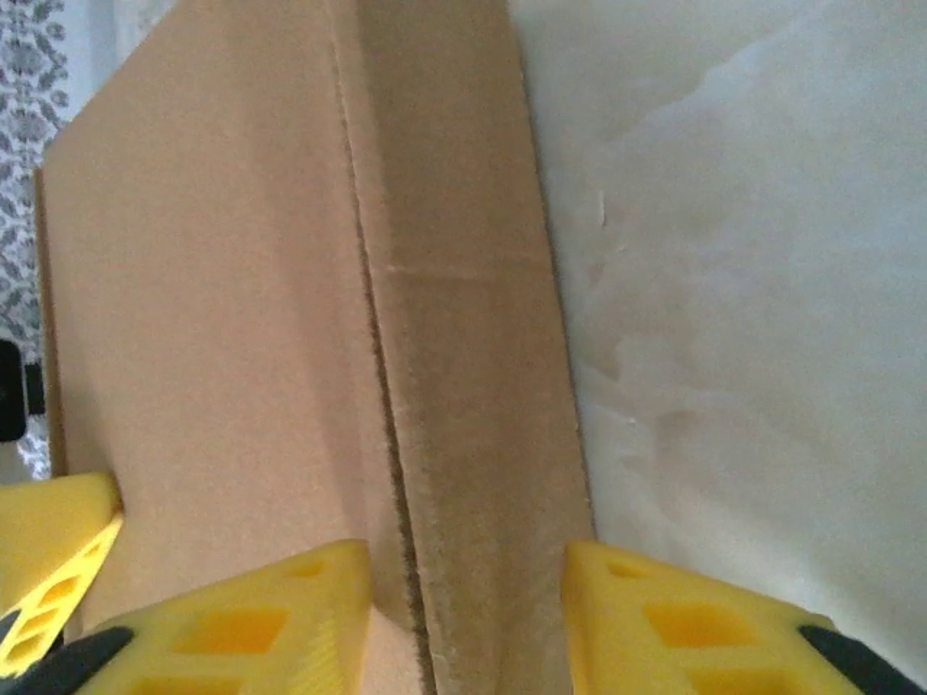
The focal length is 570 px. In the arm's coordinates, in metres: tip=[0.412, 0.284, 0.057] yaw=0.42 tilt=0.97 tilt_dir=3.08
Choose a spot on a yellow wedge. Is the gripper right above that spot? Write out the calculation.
Yellow wedge: at (51, 558)
Spot straight below the gripper: (467, 568)
Error right in the picture ~ -0.109 m
Error up in the picture ~ -0.021 m
Picture right, in the arm's axes = (cos(yaw), sin(yaw)) = (cos(0.42), sin(0.42)) = (0.913, 0.408)
Picture up, in the arm's axes = (-sin(yaw), cos(yaw)) = (-0.408, 0.913)
Move = error right * picture right + error up * picture up = -0.109 * (0.913, 0.408) + (-0.021) * (-0.408, 0.913) = (-0.091, -0.064) m
New position = tip + move = (0.412, 0.284) + (-0.091, -0.064) = (0.321, 0.220) m
Length of the move = sqrt((-0.091)**2 + (-0.064)**2) = 0.111 m
Lined up (within 0.02 m)? 0.111 >= 0.02, so no
